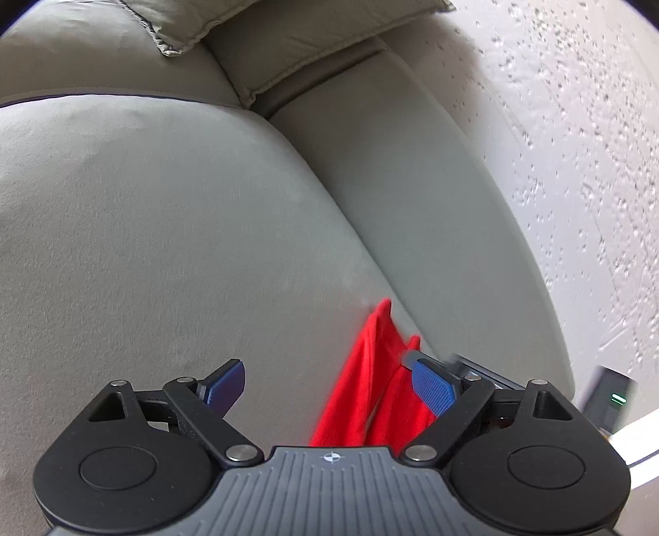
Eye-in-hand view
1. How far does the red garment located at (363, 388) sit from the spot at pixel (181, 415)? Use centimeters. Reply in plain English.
The segment joining the spot at pixel (181, 415) and the red garment located at (363, 388) has a length of 24.8 cm.
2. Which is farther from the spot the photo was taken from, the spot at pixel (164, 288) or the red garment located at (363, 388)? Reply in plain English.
Seen from the camera, of the spot at pixel (164, 288) and the red garment located at (363, 388) the further one is the red garment located at (363, 388).
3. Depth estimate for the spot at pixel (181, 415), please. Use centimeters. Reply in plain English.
The camera is separated from the spot at pixel (181, 415) by 7.3 cm.
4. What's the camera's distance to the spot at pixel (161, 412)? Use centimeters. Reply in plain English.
In this image, the depth of the spot at pixel (161, 412) is roughly 8.3 cm.
